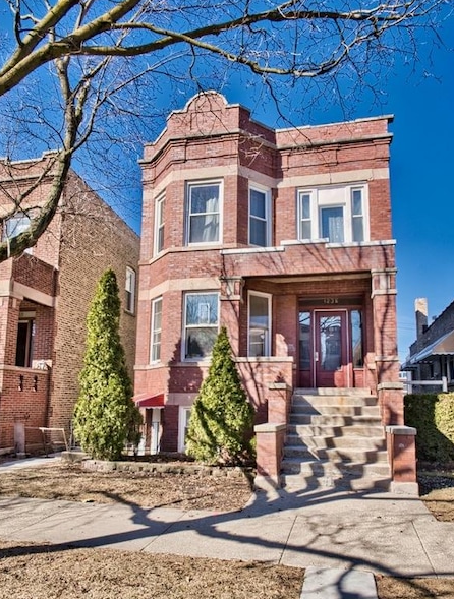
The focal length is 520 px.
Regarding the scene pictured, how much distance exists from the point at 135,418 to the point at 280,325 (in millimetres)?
4451

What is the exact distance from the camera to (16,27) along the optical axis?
4717 millimetres

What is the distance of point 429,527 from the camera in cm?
627

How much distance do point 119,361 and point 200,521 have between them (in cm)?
536

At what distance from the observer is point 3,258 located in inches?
231

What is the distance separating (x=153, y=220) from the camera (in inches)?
598

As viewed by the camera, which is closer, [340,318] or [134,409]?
[134,409]

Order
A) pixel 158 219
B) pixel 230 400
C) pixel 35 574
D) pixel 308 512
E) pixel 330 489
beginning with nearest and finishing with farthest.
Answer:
pixel 35 574
pixel 308 512
pixel 330 489
pixel 230 400
pixel 158 219

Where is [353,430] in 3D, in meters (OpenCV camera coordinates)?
(2.43, 2.51, 9.94)

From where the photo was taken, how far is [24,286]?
14.0m

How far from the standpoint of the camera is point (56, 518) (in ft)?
22.3

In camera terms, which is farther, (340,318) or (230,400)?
(340,318)

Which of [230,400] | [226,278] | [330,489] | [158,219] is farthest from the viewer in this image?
[158,219]

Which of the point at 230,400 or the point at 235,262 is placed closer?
the point at 230,400

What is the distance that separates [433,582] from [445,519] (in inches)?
95.5

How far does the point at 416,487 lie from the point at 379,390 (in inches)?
87.3

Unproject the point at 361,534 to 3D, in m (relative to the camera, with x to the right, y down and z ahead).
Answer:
(1.55, 2.70, 5.99)

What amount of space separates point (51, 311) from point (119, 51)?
37.1ft

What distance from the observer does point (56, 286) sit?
610 inches

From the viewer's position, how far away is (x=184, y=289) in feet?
44.5

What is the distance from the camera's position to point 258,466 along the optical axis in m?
8.75

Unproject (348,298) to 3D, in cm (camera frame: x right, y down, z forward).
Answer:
(321, -3, 1359)

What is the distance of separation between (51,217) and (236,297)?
636 cm
